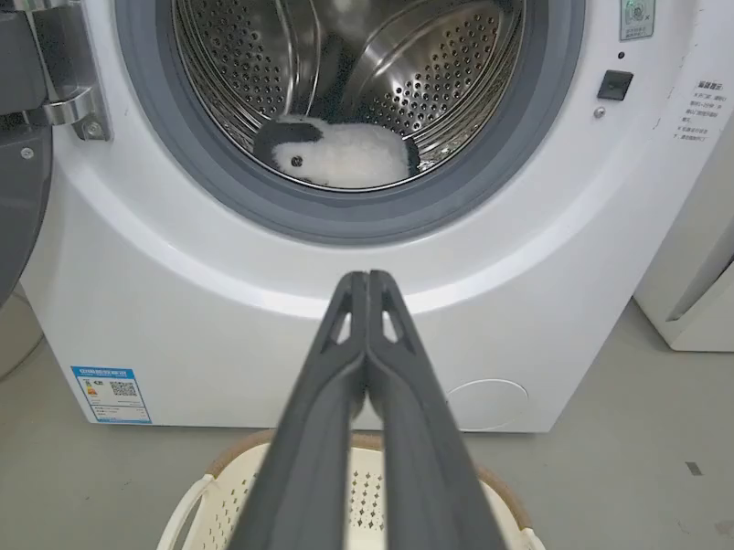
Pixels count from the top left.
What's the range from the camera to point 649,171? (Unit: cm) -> 36.7
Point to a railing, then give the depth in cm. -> no railing in view
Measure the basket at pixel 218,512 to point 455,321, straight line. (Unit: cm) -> 29.4
